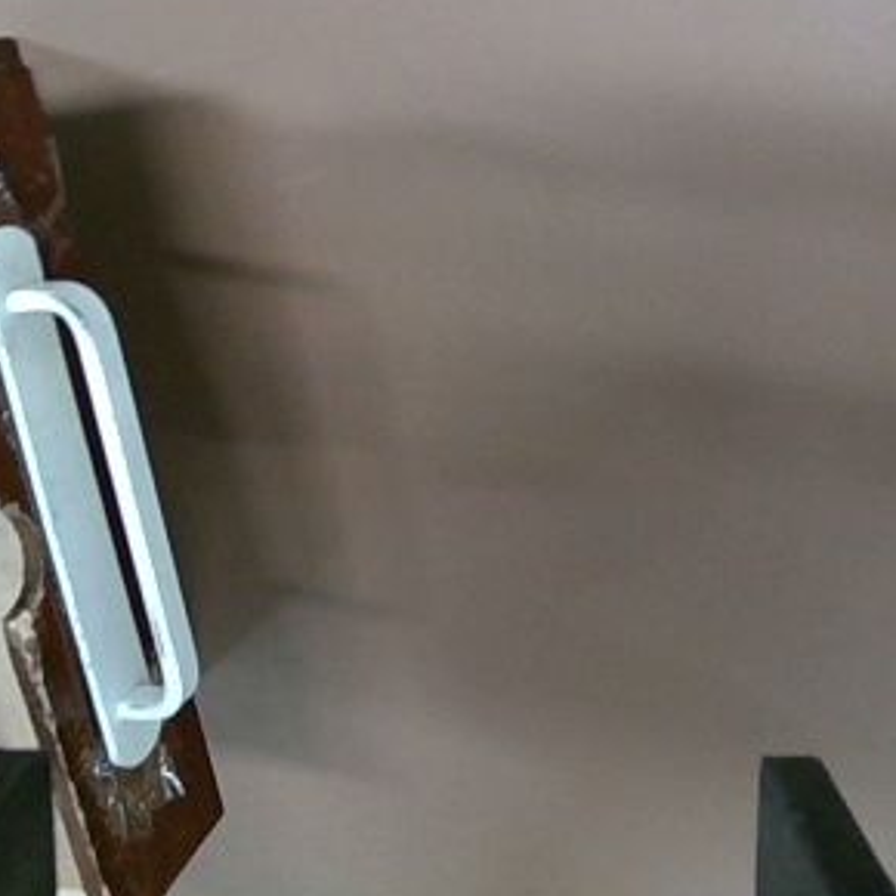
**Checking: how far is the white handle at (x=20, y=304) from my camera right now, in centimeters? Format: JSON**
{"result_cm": 40.9}

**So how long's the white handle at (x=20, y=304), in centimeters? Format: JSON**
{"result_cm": 19.0}

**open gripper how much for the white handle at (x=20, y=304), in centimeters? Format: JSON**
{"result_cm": 4.1}

